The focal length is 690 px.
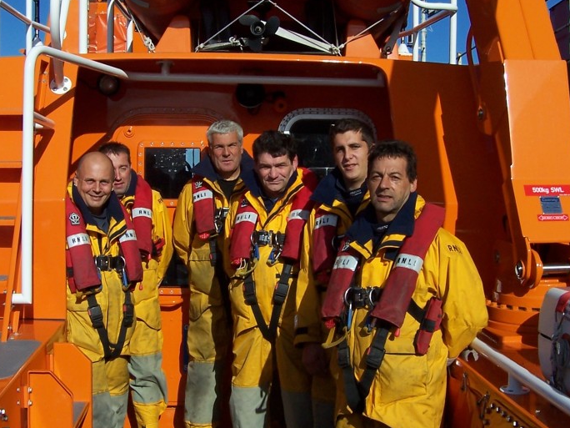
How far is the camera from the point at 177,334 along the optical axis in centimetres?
395

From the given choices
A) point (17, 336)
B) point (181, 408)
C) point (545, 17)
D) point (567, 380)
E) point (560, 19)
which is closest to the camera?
point (567, 380)

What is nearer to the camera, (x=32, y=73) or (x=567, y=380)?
(x=567, y=380)

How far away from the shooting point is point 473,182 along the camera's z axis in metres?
3.51

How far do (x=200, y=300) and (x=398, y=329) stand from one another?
1456 millimetres

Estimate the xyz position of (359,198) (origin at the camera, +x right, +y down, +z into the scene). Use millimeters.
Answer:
(308, -66, 2849)

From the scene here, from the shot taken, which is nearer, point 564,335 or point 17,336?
point 564,335

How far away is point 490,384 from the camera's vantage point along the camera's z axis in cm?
249

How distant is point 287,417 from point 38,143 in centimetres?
175

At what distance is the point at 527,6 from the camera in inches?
127

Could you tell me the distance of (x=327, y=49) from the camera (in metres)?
4.11

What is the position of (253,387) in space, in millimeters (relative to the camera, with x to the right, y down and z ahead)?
(-148, 820, 3261)

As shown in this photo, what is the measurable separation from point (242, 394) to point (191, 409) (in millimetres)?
483

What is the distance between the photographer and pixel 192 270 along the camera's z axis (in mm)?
3573

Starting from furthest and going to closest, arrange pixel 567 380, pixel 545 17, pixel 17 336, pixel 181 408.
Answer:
pixel 181 408, pixel 545 17, pixel 17 336, pixel 567 380

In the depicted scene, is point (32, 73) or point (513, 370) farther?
point (32, 73)

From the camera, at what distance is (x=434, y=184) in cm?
348

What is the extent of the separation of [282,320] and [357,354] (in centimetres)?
77

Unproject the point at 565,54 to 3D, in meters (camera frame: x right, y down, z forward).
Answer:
(2.87, -1.63, 7.10)

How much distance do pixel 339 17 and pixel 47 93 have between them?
189 centimetres

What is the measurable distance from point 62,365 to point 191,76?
179 centimetres

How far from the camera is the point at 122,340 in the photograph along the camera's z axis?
3.22 meters

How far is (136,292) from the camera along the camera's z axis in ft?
11.0
